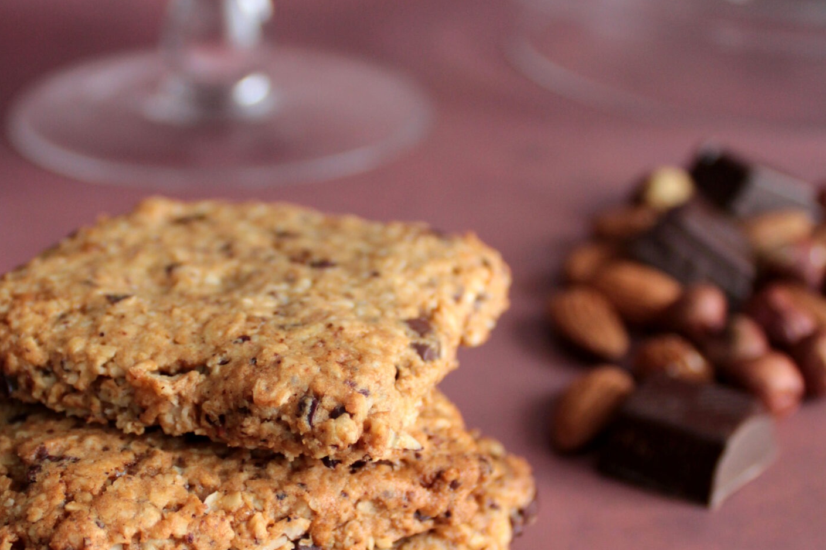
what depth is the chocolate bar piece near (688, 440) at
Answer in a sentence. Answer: I'd estimate 17.9 inches.
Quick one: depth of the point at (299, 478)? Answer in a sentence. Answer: Its depth is about 14.6 inches.
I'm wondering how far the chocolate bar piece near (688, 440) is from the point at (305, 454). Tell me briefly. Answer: Approximately 4.6 inches.
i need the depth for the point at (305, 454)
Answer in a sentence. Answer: The camera is 14.6 inches from the point at (305, 454).
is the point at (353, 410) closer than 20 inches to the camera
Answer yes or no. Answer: yes
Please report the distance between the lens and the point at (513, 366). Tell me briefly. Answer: Around 20.3 inches.
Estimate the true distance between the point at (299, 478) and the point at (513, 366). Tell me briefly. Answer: Looks like 6.1 inches.
